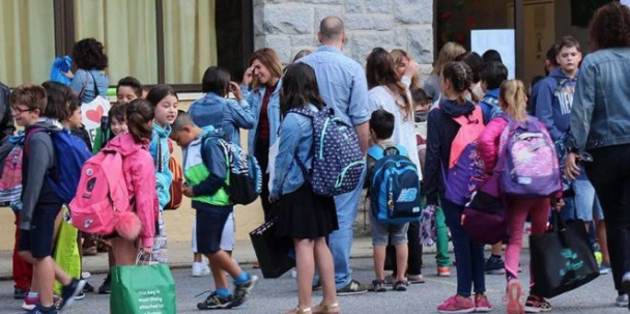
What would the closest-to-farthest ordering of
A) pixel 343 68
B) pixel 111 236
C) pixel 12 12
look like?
pixel 111 236 < pixel 343 68 < pixel 12 12

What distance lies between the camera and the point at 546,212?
963 centimetres

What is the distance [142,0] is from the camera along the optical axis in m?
14.8

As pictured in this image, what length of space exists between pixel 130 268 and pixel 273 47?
632cm

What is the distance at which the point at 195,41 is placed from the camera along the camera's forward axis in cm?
1505

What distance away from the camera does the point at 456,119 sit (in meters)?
10.1

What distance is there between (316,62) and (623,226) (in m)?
2.67

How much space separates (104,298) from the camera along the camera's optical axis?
11.2 meters

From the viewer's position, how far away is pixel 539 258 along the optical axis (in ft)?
31.2

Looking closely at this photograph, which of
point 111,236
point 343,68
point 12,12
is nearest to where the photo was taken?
point 111,236

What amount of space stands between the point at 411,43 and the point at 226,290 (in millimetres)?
5313

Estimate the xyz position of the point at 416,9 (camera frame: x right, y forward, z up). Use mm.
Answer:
(1014, 14932, 1477)

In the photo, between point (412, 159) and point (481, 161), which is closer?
point (481, 161)

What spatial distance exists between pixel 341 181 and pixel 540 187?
1.24 metres

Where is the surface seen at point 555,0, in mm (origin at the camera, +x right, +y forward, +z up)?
(2748, 16965, 1785)

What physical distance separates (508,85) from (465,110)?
21.8 inches

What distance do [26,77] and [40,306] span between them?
16.1 feet

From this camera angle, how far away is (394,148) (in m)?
11.1

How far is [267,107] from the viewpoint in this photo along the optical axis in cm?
1170

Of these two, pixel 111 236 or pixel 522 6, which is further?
pixel 522 6

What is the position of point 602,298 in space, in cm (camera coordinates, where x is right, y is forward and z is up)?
(199, 1027, -98)

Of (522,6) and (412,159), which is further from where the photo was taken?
(522,6)

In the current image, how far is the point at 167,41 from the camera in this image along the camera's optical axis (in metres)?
14.9
